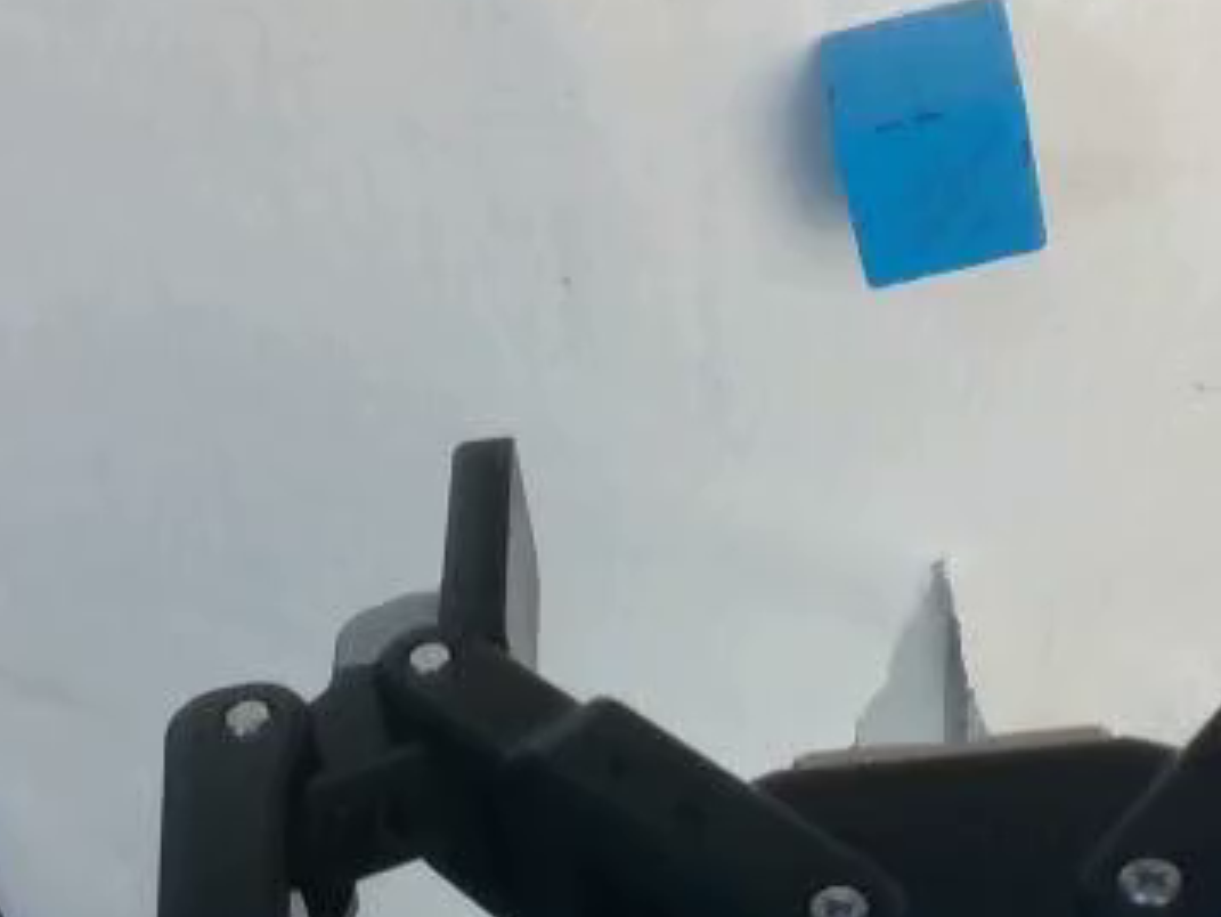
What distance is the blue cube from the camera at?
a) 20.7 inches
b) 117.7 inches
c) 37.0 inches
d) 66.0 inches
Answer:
a) 20.7 inches
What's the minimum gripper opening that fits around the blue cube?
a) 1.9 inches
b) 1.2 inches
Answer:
a) 1.9 inches
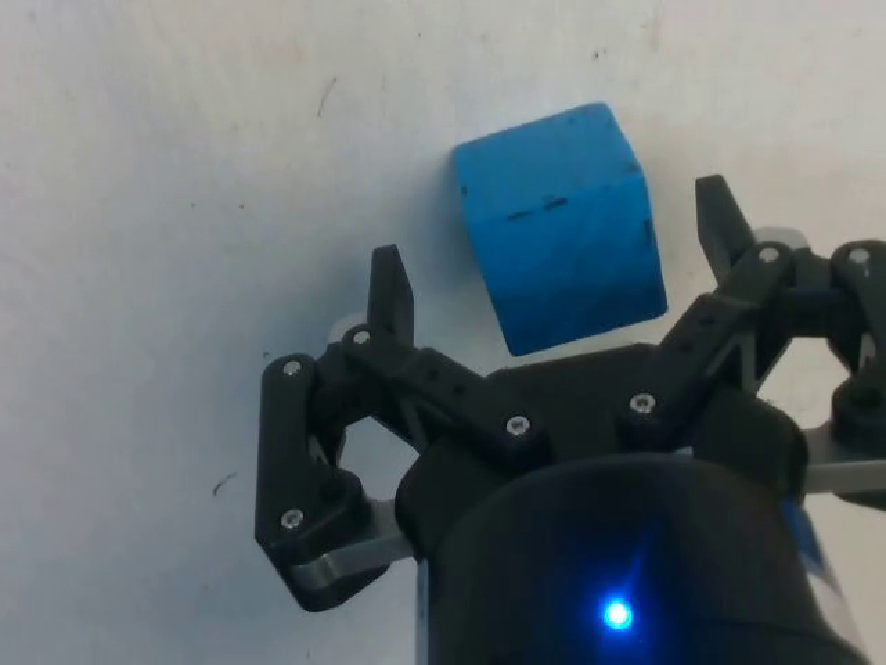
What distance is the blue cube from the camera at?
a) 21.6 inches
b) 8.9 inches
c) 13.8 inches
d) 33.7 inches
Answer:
b) 8.9 inches
